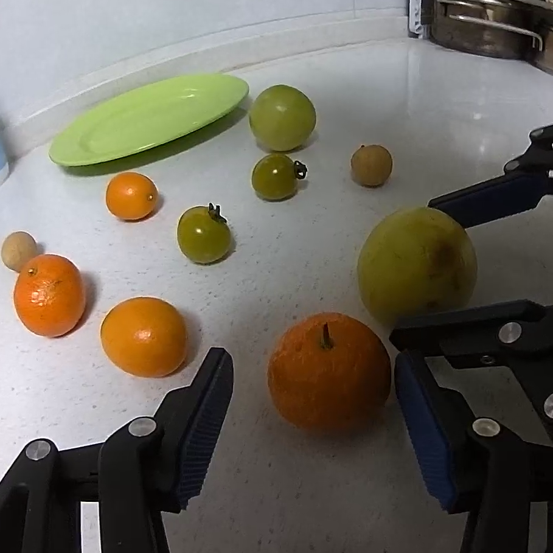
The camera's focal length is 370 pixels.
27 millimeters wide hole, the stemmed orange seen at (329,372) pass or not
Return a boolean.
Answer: False
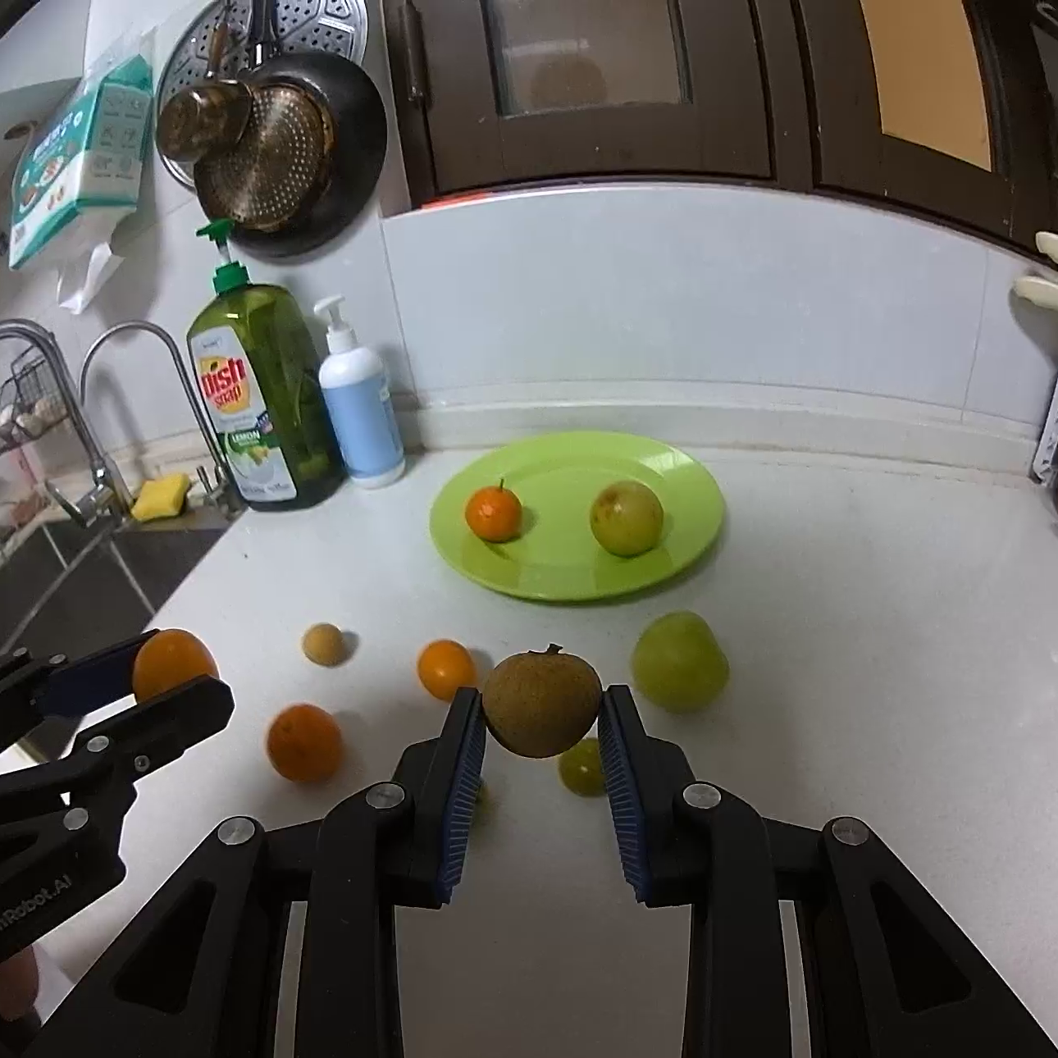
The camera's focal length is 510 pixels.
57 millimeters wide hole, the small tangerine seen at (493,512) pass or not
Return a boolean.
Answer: True
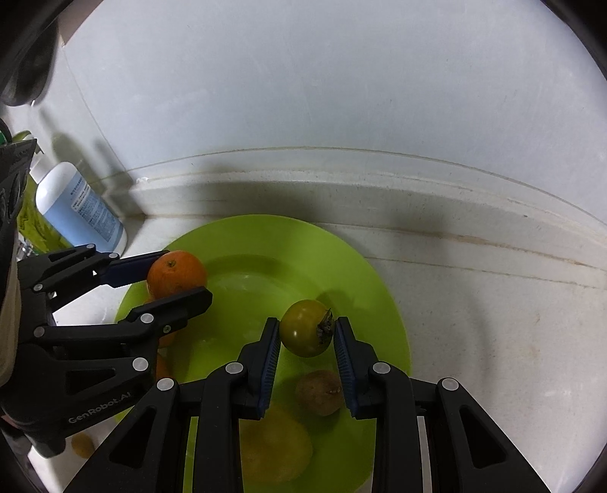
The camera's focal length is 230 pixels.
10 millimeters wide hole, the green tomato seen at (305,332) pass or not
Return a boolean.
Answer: False
